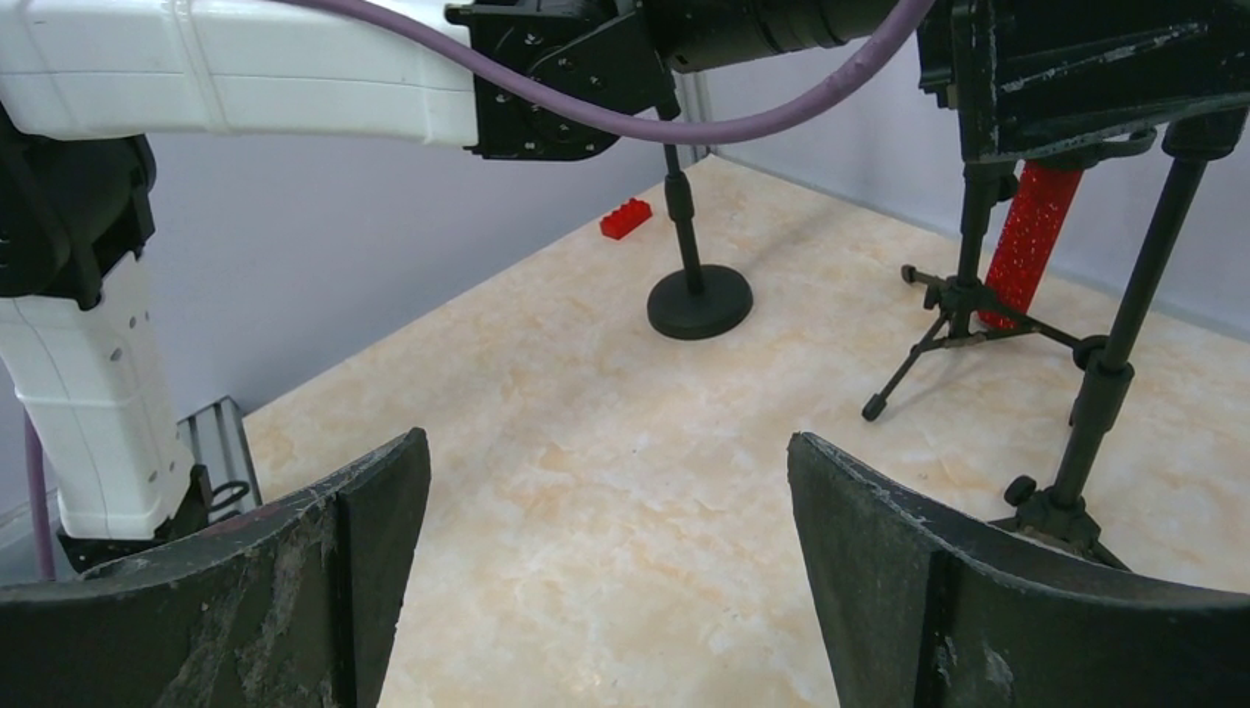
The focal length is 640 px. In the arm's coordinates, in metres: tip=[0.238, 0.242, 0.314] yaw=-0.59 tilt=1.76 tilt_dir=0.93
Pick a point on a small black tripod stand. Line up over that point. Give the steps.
Small black tripod stand: pixel (1205, 136)
Spot straight below the gripper: below the picture
Gap right in the picture ≈ 0.223 m
Gap up in the picture ≈ 0.131 m
Picture right, in the arm's axes = (cos(yaw), sin(yaw)) = (cos(-0.59), sin(-0.59)) = (0.831, -0.556)
Picture up, in the arm's axes = (-sin(yaw), cos(yaw)) = (0.556, 0.831)
Move = gap right * picture right + gap up * picture up = 0.223 * (0.831, -0.556) + 0.131 * (0.556, 0.831) = (0.258, -0.015) m
Goal = tip + move = (0.238, 0.242) + (0.258, -0.015) = (0.496, 0.227) m
Distance to move = sqrt(0.258^2 + (-0.015)^2) = 0.258 m
Lined up to begin with (within 0.02 m)? 0.258 >= 0.02, so no
